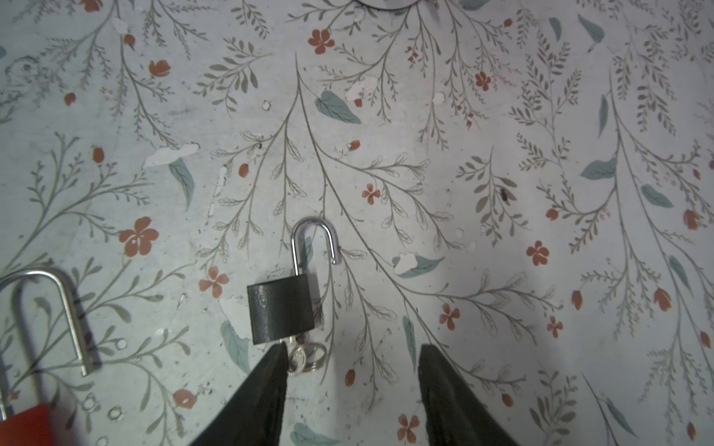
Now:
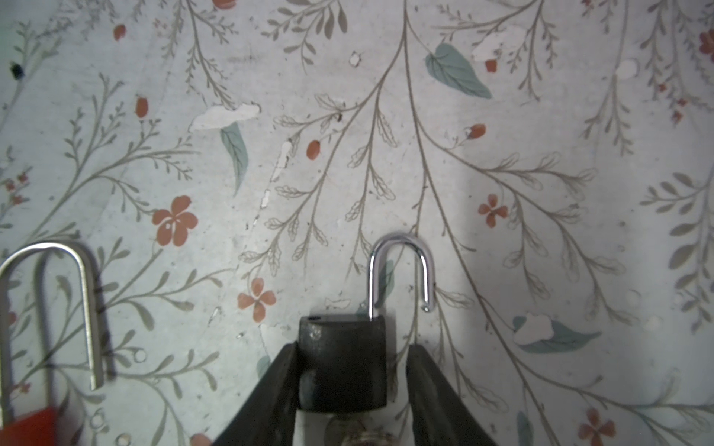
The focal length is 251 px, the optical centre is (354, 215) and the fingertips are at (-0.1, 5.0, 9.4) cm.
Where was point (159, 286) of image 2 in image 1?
[132, 287]
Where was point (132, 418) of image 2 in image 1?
[121, 393]
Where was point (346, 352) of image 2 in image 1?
[281, 298]
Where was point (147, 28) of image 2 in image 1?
[95, 94]
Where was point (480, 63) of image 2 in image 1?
[351, 101]
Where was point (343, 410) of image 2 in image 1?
[285, 335]
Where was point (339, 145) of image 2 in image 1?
[262, 165]
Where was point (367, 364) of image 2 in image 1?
[297, 302]
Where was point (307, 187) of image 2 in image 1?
[242, 196]
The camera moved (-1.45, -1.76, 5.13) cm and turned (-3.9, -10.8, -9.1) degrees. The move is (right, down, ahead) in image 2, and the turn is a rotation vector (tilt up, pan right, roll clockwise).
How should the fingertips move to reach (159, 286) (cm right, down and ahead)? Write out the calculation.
In image 1: (132, 287)
Lens distortion: small
Corrected for the turn = (132, 287) rotated by (3.9, 10.8, 9.1) degrees = (201, 233)
Disparity in y = 233 - 286 = -53 px
Pixels from centre = 233 - 215 = 18 px
Depth = (focal length * move down - pixels from centre * move ahead) / disparity = (251 * (-1.76) - 18 * 5.13) / (-53) = (-441.76 - 92.34) / (-53) = -534.1 / (-53) = 10.1 cm
Right of the camera ~ -7.9 cm
Down from the camera ~ 2.7 cm
From the fingertips = (right, down, depth) - fingertips = (-7.9, 2.7, 10.1) - (-0.1, 5.0, 9.4) = (-7.8, -2.3, 0.7) cm
If I closed now, would that point be between the fingertips? no
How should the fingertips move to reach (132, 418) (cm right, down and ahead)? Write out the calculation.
In image 1: (121, 393)
Lens distortion: small
Corrected for the turn = (121, 393) rotated by (3.9, 10.8, 9.1) degrees = (184, 318)
Disparity in y = 318 - 418 = -100 px
Pixels from centre = 318 - 215 = 103 px
Depth = (focal length * move down - pixels from centre * move ahead) / disparity = (251 * (-1.76) - 103 * 5.13) / (-100) = (-441.76 - 528.39) / (-100) = -970.15 / (-100) = 9.7 cm
Right of the camera ~ -8.6 cm
Down from the camera ~ 7.4 cm
From the fingertips = (right, down, depth) - fingertips = (-8.6, 7.4, 9.7) - (-0.1, 5.0, 9.4) = (-8.5, 2.4, 0.3) cm
If I closed now, would that point be between the fingertips? no
